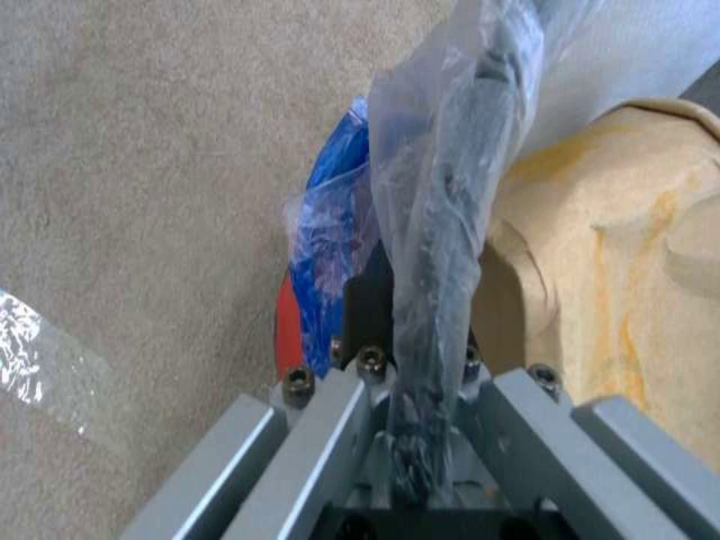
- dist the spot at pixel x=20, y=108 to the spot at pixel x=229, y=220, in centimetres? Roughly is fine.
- 17cm
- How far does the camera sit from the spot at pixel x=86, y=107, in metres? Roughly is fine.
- 0.30m
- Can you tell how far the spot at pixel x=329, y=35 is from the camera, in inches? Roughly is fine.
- 18in
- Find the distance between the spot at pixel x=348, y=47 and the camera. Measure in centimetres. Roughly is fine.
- 47cm
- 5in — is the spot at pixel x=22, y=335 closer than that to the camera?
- No
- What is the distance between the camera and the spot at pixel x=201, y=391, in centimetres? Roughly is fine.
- 34cm
